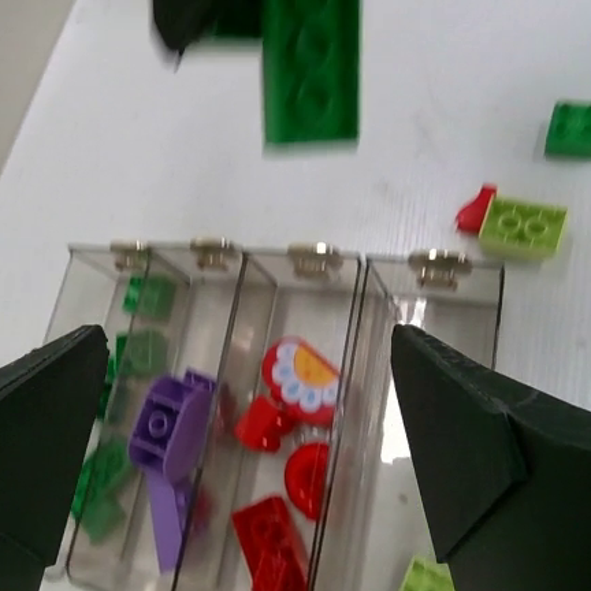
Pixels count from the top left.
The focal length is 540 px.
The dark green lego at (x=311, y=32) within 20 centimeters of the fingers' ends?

yes

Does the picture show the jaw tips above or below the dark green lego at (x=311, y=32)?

below

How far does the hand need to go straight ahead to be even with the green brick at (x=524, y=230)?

about 161 millimeters

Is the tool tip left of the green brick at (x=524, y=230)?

yes

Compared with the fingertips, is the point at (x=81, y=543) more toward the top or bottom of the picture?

bottom

